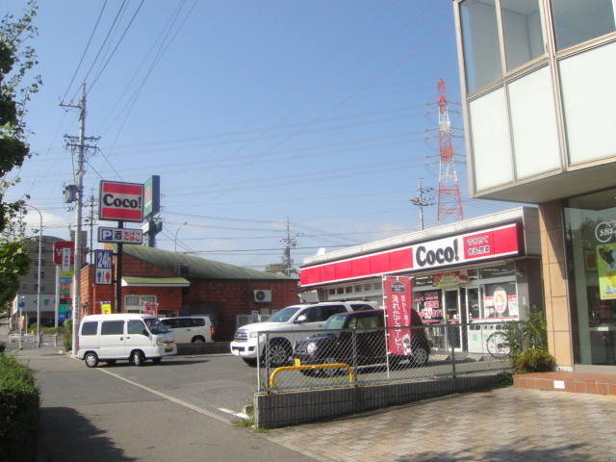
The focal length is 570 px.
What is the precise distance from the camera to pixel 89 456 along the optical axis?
748cm

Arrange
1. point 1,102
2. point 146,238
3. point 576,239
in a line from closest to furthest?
point 1,102 < point 576,239 < point 146,238

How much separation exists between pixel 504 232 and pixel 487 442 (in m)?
10.3

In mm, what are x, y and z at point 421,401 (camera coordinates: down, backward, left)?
(3070, -10305, -2032)

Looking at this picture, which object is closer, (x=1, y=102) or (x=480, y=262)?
(x=1, y=102)

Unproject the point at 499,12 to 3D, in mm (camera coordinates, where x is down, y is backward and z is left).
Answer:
(-4280, -11211, -3735)

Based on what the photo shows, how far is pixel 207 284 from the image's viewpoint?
37.2 m

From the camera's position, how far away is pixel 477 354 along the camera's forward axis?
11.9 m

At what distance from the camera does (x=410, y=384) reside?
10.3 m

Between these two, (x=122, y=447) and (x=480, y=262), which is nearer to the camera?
(x=122, y=447)

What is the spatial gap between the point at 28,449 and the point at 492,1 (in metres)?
11.0

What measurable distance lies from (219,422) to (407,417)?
310 centimetres

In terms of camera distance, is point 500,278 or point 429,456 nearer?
point 429,456

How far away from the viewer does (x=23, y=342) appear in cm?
4312

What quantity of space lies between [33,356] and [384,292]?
22180 millimetres

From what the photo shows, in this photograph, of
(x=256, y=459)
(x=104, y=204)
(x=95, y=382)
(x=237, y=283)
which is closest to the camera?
(x=256, y=459)

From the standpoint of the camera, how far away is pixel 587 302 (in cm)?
1135

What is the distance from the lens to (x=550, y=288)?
11.9m

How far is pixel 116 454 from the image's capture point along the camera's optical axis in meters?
7.57

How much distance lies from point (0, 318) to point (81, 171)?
2541 centimetres

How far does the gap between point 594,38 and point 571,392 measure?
19.8 feet

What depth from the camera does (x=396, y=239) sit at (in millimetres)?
22141

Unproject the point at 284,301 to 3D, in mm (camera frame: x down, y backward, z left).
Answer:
(4880, -39562, 1627)
